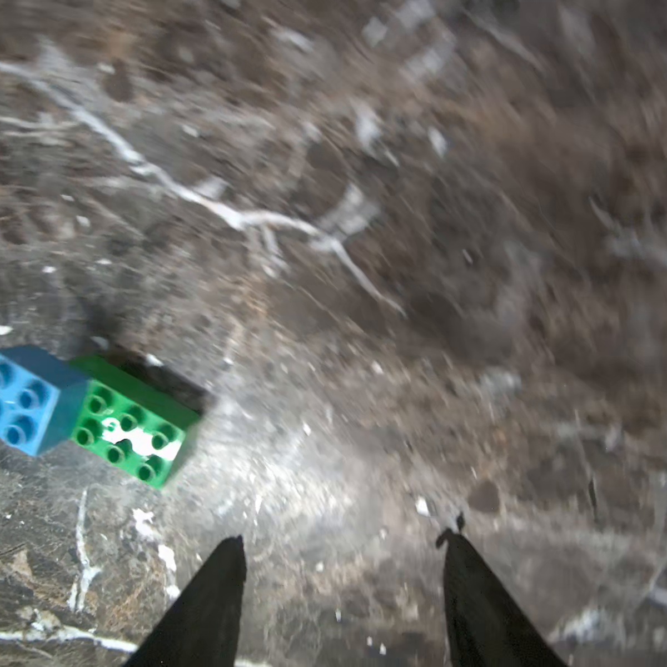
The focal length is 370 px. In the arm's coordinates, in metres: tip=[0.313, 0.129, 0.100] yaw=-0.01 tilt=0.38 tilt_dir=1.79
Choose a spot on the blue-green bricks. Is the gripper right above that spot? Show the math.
Blue-green bricks: pixel (73, 403)
Going straight down, the gripper lands at: (355, 434)
Error right in the picture ≈ -0.125 m
Error up in the picture ≈ 0.018 m
Picture right, in the arm's axes = (cos(yaw), sin(yaw)) = (cos(-0.01), sin(-0.01)) = (1.000, -0.010)
Picture up, in the arm's axes = (-sin(yaw), cos(yaw)) = (0.010, 1.000)
Move = error right · picture right + error up · picture up = -0.125 · (1.000, -0.010) + 0.018 · (0.010, 1.000) = (-0.125, 0.019) m
Target = tip + move = (0.313, 0.129) + (-0.125, 0.019) = (0.188, 0.148) m
Length of the move = √((-0.125)² + 0.019²) = 0.126 m
Lined up (within 0.02 m)? 0.126 ≥ 0.02, so no
